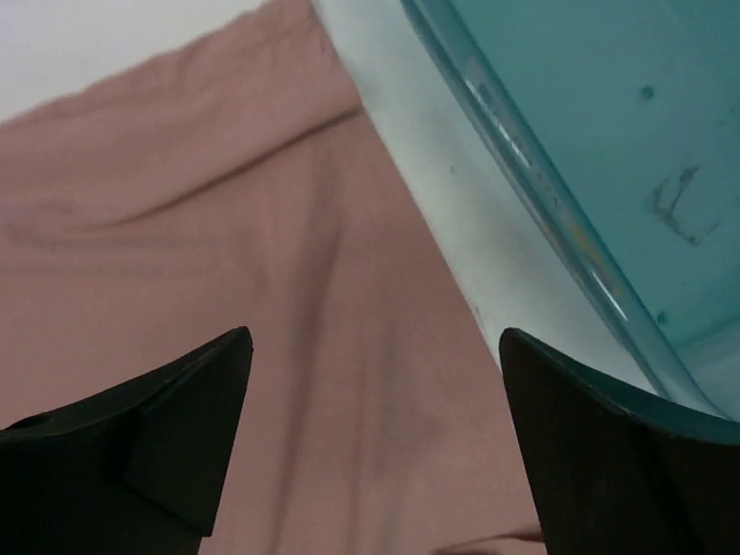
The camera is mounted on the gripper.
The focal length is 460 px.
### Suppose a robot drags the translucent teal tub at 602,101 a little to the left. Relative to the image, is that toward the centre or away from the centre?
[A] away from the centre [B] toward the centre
[B]

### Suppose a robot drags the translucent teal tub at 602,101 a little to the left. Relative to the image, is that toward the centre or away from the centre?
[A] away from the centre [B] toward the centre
[B]

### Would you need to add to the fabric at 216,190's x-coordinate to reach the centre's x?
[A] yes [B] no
[A]

